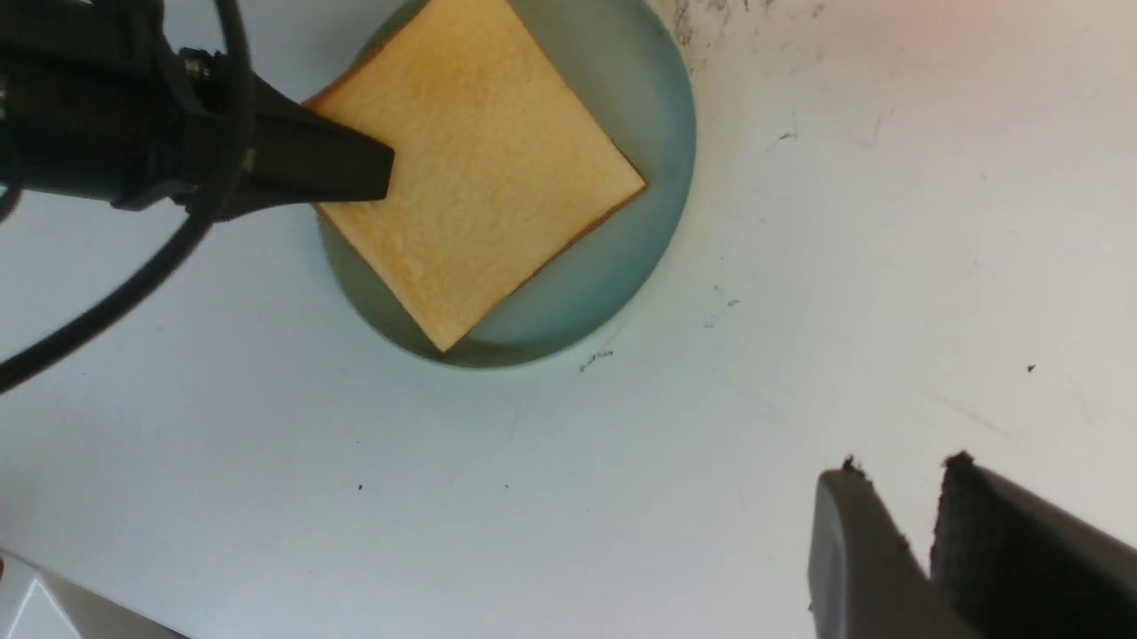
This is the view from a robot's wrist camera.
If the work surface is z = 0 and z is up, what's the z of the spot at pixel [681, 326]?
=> It's 0.0 cm up.
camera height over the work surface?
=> The camera is at 32.7 cm.
